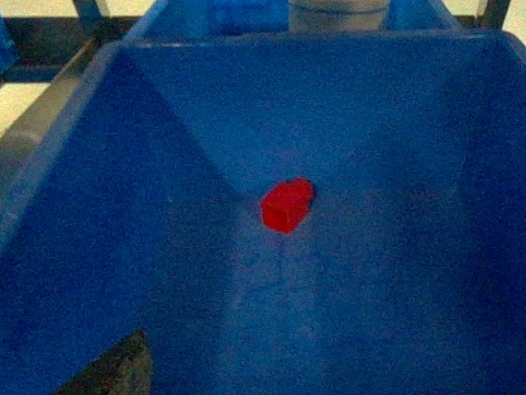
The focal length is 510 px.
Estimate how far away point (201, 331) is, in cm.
42.2
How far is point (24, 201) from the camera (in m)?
0.28
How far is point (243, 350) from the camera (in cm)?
40.7
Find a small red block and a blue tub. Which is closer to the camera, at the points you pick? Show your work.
Small red block: pixel (285, 206), depth: about 49.4 cm
Blue tub: pixel (358, 367), depth: about 39.4 cm
Comparison: 39.4 < 49.4
Closer to the camera: blue tub
